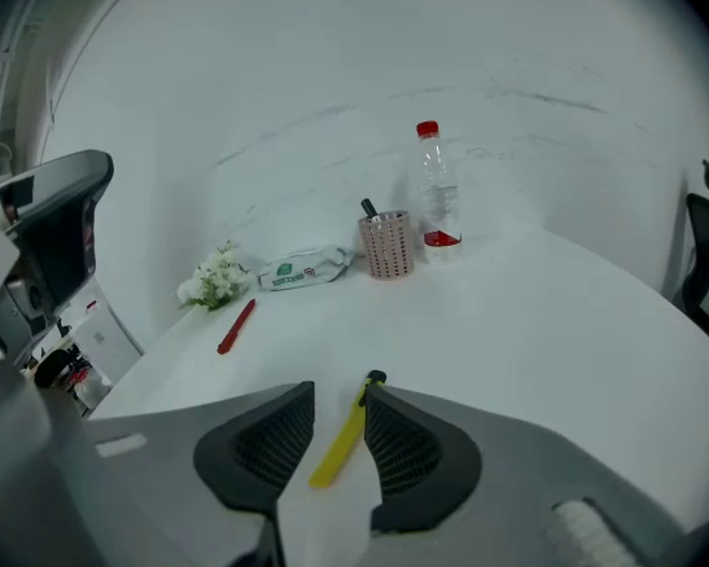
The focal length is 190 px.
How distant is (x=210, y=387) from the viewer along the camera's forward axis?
18.2 centimetres

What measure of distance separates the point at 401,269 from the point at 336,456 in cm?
26.4

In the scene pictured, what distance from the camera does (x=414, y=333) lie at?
0.20m

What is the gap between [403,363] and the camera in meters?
0.17

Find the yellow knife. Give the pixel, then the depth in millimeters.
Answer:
(342, 440), 108 millimeters

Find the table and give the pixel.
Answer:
(547, 329)

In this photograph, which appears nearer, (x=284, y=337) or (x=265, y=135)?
(x=284, y=337)

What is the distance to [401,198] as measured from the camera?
0.37m

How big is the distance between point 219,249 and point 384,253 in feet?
1.43

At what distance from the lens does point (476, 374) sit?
0.14 metres

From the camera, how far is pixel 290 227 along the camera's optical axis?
0.42 m

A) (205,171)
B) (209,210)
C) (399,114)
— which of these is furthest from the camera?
(209,210)

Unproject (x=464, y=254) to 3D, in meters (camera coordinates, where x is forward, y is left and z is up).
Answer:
(0.337, -0.203, 0.054)

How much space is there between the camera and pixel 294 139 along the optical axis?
331mm

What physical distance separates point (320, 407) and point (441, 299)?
191 mm

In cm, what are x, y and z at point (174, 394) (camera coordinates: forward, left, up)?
(17.5, 23.5, -14.5)

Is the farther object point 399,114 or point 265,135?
point 265,135

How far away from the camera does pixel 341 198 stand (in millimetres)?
381

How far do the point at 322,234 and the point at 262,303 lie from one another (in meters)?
0.19
